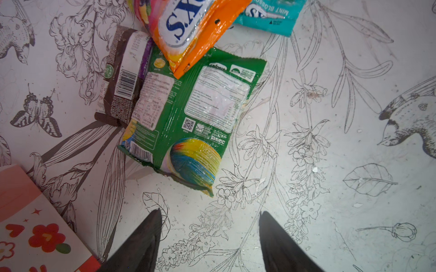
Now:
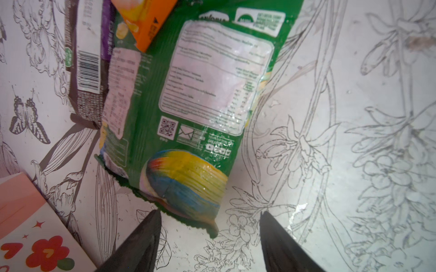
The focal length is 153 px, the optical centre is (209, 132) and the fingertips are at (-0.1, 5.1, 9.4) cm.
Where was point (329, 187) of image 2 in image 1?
[277, 166]
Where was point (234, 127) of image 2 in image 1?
[227, 127]
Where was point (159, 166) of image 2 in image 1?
[181, 148]
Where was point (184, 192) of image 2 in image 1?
[195, 165]
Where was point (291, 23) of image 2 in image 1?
[258, 77]
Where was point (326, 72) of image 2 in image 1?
[274, 103]
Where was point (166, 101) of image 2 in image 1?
[189, 108]
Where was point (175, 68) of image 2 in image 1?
[196, 90]
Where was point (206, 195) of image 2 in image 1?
[209, 168]
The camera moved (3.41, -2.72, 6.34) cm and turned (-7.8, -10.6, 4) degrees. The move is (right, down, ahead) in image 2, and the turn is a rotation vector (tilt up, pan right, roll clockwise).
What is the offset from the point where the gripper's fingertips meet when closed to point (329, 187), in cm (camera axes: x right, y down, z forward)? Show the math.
Same point in image 1: (277, 166)
Lens distortion: small
With the camera's turn undone = (277, 166) rotated by (7.8, 10.6, -4) degrees = (314, 141)
Shift in y = 141 - 187 = -46 px
Pixels from centre = 141 - 132 = 9 px
Depth = (focal length * move down - pixels from centre * move ahead) / shift = (153 * (-2.72) - 9 * 6.34) / (-46) = (-416.16 - 57.06) / (-46) = -473.22 / (-46) = 10.3 cm
Right of the camera ≈ 8.1 cm
Down from the camera ≈ 3.4 cm
From the fingertips = (right, down, depth) - fingertips = (8.1, 3.4, 10.3) - (-0.1, 5.1, 9.4) = (8.2, -1.7, 0.9) cm
Would the fingertips close on that exact spot? no
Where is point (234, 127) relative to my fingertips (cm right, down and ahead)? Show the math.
Same point in image 1: (227, 127)
Lens distortion: small
With the camera's turn undone = (227, 127) rotated by (7.8, 10.6, -4) degrees = (256, 103)
Shift in y = 103 - 127 = -24 px
Pixels from centre = 103 - 132 = -29 px
Depth = (focal length * move down - pixels from centre * move ahead) / shift = (153 * (-2.72) - (-29) * 6.34) / (-24) = (-416.16 - (-183.86)) / (-24) = -232.3 / (-24) = 9.7 cm
Right of the camera = (x - centre x) * depth / focal length = (234 - 209) * 9.7 / 153 = 1.6 cm
Down from the camera = (y - centre y) * depth / focal length = (127 - 132) * 9.7 / 153 = -0.3 cm
From the fingertips = (right, down, depth) - fingertips = (1.6, -0.3, 9.7) - (-0.1, 5.1, 9.4) = (1.7, -5.4, 0.3) cm
Would the fingertips close on that exact spot? no
